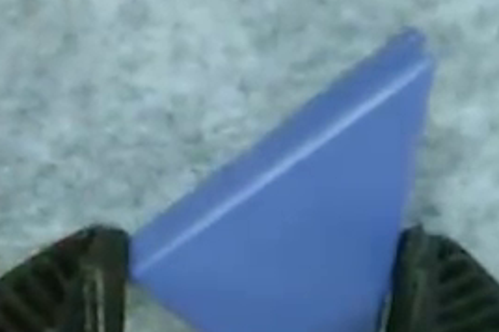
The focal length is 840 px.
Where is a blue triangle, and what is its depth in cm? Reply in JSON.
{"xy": [272, 258], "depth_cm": 10.7}
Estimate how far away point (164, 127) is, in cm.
10.5
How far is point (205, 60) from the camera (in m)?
0.100
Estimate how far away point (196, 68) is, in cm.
10.1
